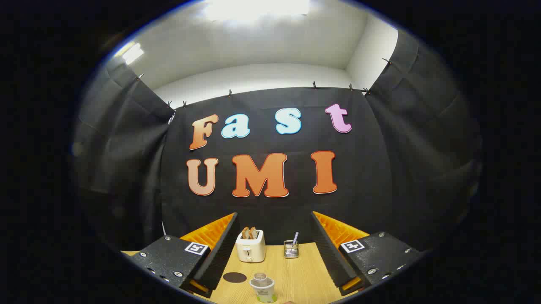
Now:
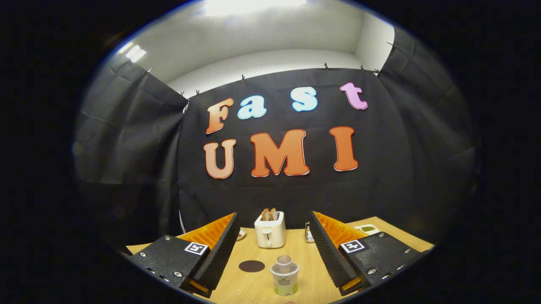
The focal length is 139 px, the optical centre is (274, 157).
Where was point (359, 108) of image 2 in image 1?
[342, 131]
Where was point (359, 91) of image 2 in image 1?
[344, 113]
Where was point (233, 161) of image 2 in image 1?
[215, 180]
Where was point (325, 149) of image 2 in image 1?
[305, 173]
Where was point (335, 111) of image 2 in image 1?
[318, 134]
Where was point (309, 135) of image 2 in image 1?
[290, 159]
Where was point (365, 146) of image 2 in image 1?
[345, 169]
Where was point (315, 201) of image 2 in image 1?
[293, 221]
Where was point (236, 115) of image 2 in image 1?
[219, 133]
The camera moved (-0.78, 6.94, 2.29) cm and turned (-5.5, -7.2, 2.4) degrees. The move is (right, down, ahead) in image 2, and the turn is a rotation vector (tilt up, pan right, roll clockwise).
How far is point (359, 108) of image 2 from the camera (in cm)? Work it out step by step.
Match in image 1: (342, 131)
Lens distortion: too large to triangulate
Estimated depth ≈ 73.3 cm
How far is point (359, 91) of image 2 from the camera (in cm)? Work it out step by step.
Match in image 1: (344, 113)
Lens distortion: too large to triangulate
Estimated depth ≈ 75.6 cm
